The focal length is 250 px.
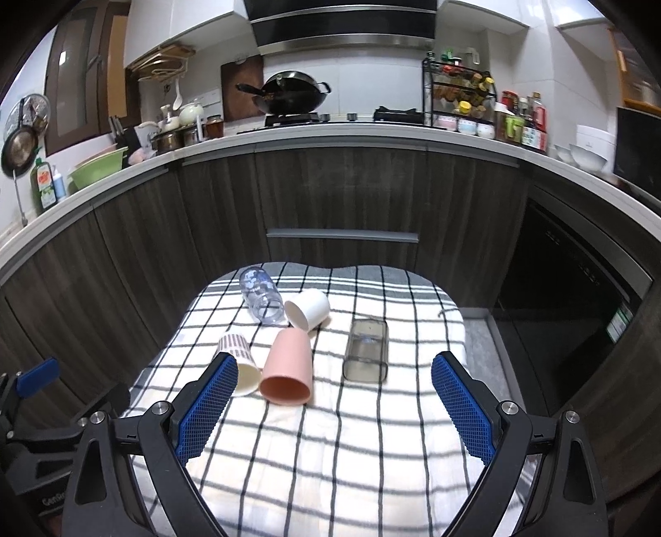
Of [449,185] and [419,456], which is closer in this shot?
[419,456]

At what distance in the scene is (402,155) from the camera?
28.40 inches

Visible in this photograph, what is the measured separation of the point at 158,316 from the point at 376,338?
2.829ft

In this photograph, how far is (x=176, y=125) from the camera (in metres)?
1.04

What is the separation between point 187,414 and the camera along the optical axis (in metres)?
0.07

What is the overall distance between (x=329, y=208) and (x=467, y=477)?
2.794 ft

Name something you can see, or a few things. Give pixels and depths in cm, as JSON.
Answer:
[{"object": "smooth pink plastic cup", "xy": [287, 368], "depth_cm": 31.5}]

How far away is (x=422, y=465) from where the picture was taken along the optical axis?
0.814 feet

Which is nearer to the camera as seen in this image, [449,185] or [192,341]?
[192,341]

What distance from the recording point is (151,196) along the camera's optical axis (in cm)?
72.5

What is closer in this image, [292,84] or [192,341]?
[192,341]

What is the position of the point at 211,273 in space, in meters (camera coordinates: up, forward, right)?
(0.045, 1.130, -0.595)

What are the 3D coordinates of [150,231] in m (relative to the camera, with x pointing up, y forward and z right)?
(0.193, 0.754, -0.686)

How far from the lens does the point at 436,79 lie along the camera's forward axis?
2.617 feet

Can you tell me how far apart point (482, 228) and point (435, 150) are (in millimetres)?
337

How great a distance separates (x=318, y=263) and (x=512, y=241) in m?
0.78

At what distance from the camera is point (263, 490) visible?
0.23 metres

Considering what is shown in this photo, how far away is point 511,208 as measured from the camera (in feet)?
2.42
